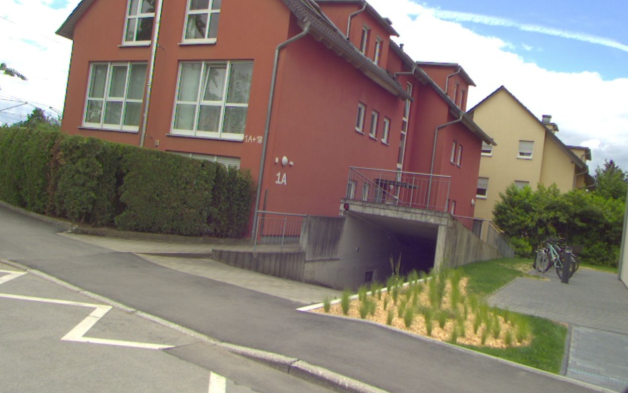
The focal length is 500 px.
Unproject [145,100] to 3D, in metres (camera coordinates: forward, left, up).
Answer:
(16.21, 5.34, 2.93)

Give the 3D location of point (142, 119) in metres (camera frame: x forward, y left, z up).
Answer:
(16.20, 5.41, 2.36)

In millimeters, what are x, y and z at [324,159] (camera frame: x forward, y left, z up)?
(15970, -344, 1141)

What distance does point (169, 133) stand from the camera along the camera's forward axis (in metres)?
15.6

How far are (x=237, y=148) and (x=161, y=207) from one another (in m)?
3.31

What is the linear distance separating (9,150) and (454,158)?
1821 cm

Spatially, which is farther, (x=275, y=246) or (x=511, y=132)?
(x=511, y=132)

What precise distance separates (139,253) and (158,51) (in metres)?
8.87

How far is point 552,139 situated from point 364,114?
19119 mm

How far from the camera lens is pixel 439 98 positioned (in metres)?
22.3

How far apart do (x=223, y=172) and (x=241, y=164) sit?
1296 mm

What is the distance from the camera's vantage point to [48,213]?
439 inches

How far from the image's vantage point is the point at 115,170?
10917mm

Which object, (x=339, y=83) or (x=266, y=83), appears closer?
(x=266, y=83)

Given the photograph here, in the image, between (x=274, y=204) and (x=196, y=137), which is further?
(x=196, y=137)

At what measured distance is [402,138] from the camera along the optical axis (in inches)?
896

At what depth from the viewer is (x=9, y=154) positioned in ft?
40.2

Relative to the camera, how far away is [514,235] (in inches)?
1042

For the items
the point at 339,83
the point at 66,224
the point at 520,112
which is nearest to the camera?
the point at 66,224

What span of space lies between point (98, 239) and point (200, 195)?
9.02ft

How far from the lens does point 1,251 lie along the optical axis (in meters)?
7.75

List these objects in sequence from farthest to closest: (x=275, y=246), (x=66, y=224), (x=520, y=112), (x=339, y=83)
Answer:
(x=520, y=112) → (x=339, y=83) → (x=275, y=246) → (x=66, y=224)

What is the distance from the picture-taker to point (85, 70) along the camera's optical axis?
58.5ft
